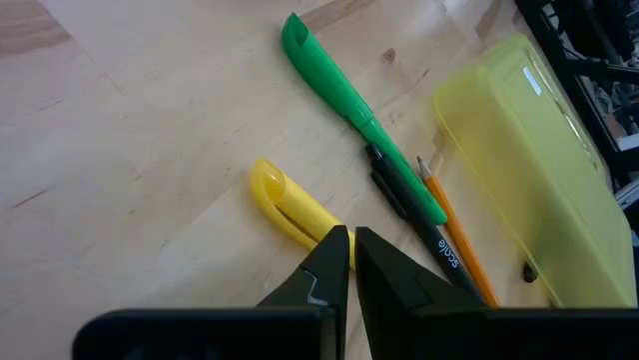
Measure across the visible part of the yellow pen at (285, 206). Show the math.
Physical span ≈ 1.6 cm
Endpoints: (273, 221), (302, 189)
Span in pixels = √((302 - 273)² + (221 - 189)²) = 43 px
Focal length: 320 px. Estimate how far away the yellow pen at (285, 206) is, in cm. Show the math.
Distance from the camera = focal length × physical span / span in pixels = 320 × 1.6 / 43 = 11.9 cm
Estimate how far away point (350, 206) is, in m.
0.153
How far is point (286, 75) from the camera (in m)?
0.151
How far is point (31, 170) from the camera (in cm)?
8.4
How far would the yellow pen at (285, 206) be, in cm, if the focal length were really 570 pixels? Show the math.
Distance from the camera = focal length × physical span / span in pixels = 570 × 1.6 / 43 = 21.2 cm
